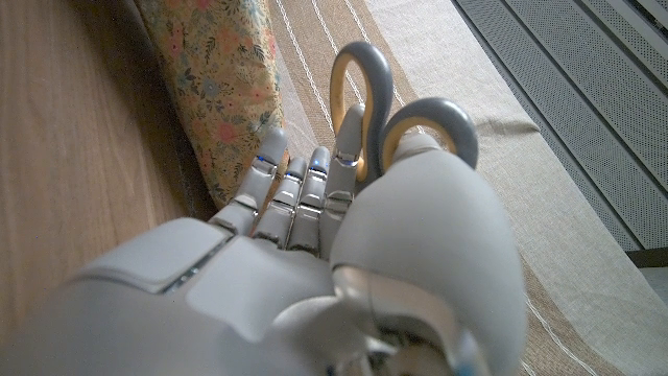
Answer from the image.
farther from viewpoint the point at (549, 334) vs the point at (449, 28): point at (449, 28)
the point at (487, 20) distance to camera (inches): 54
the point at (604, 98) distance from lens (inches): 41
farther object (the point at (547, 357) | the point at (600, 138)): point at (600, 138)
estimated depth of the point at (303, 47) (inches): 28
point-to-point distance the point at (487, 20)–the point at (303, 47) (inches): 51
